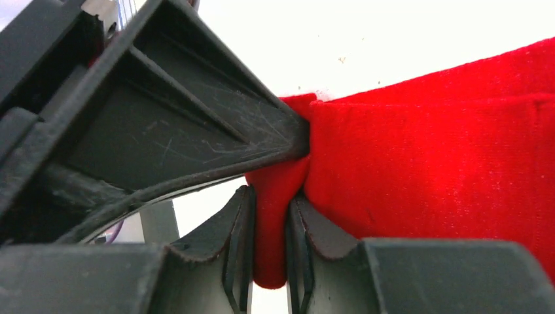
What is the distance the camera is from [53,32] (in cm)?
7.6

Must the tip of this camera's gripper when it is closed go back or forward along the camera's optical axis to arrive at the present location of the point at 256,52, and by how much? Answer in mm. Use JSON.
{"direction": "forward", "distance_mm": 25}

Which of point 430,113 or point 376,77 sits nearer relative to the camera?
point 430,113

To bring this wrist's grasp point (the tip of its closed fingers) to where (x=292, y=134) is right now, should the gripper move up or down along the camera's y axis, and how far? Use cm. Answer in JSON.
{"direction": "up", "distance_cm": 2.7}

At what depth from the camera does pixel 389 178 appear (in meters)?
0.096

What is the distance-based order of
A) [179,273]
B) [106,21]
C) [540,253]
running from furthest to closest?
[106,21], [540,253], [179,273]

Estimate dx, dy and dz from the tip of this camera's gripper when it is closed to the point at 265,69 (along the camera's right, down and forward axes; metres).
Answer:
(-0.003, -0.070, 0.019)

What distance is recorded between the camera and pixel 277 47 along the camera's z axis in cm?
15.9

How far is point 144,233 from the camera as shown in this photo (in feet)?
1.315

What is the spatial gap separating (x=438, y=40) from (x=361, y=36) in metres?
0.032

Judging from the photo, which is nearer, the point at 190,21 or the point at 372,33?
the point at 190,21

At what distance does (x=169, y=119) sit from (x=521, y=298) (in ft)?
0.300

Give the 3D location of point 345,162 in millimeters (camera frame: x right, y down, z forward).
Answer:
(27, 2, 107)

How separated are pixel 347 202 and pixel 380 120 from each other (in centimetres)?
3.3

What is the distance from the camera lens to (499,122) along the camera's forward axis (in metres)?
0.076

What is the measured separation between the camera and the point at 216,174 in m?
0.095

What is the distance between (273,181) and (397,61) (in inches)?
2.66

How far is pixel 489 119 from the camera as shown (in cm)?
7.7

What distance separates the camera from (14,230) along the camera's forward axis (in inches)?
2.57

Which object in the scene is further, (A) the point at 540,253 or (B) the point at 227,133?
(B) the point at 227,133

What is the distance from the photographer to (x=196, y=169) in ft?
0.308

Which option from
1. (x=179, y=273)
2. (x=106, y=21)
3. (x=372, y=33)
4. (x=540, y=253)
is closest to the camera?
(x=179, y=273)

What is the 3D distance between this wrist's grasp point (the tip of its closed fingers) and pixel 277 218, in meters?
0.030

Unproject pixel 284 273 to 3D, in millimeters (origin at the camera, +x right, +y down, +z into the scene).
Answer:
(4, 51, 123)

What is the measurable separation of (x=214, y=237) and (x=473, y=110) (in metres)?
0.081

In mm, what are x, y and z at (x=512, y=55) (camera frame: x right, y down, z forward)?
(64, -27, 75)

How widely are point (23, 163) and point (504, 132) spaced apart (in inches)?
4.57
